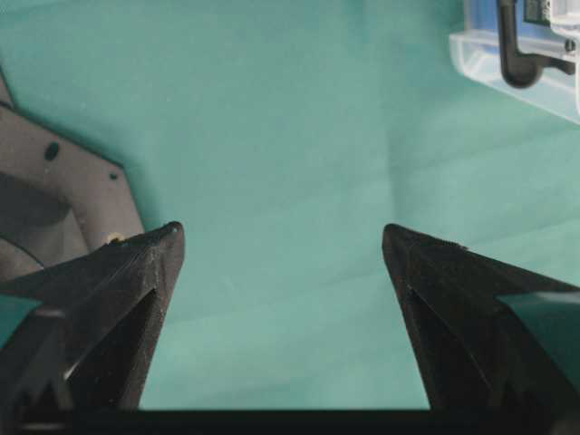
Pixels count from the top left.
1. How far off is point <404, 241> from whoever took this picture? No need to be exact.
14 cm.
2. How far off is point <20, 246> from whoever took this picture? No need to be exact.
35 cm.
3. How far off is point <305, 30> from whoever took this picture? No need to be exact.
38 cm.
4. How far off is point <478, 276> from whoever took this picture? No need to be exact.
11 cm.
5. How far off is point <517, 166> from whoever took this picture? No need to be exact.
45 cm.
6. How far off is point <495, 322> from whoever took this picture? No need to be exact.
9 cm.
